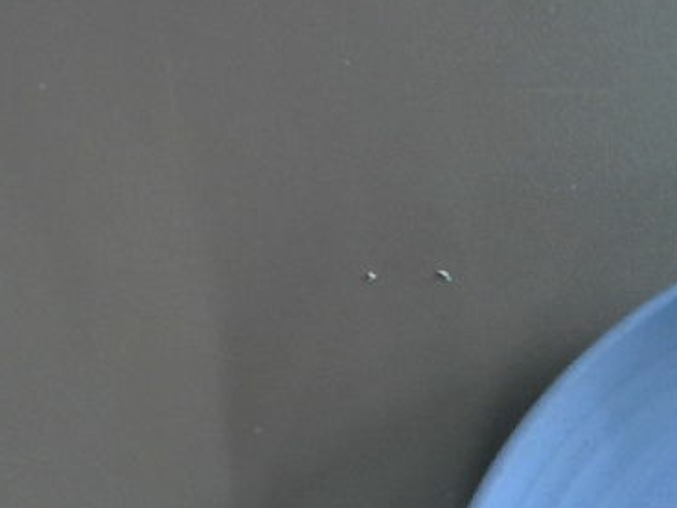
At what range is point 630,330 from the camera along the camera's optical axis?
7.55 inches

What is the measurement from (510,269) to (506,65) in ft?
0.163

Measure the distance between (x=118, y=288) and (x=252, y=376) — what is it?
3.8cm

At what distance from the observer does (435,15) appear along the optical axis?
211 mm

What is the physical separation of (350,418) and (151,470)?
4.8cm

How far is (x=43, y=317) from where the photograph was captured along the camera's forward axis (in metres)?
0.191

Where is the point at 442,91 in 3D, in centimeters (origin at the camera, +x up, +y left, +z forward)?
(3.9, -2.5, 21.1)

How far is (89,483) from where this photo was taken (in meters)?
0.192

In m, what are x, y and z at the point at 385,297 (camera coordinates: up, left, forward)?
(-0.010, -0.011, 0.207)

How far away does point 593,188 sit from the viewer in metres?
0.217

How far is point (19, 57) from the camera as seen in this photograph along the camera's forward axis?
19.2 centimetres

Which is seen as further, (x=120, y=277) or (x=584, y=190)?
(x=584, y=190)

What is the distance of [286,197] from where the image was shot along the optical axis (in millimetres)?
203

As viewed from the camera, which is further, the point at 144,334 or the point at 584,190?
the point at 584,190

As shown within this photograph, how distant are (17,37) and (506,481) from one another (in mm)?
150

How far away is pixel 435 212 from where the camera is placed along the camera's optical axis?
0.209 m

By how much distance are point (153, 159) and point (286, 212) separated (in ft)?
0.110

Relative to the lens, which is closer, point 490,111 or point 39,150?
point 39,150

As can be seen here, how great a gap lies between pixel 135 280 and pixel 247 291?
26mm

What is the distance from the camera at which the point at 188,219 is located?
0.198 metres

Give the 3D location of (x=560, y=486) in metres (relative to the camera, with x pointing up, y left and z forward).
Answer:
(-0.054, -0.051, 0.204)
